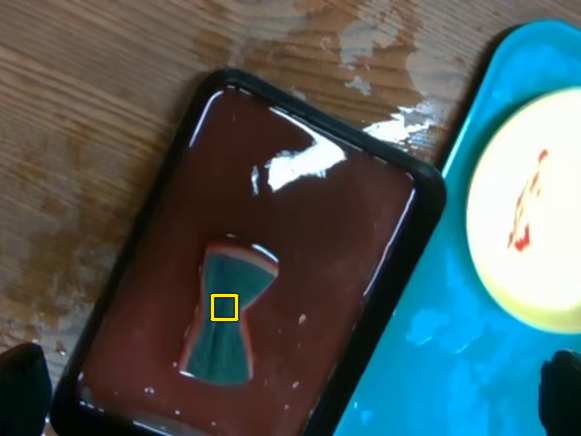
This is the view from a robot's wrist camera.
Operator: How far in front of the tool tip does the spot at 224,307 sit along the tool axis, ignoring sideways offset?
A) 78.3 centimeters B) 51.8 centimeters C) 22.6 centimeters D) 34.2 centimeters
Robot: C)
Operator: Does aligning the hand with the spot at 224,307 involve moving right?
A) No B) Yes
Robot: A)
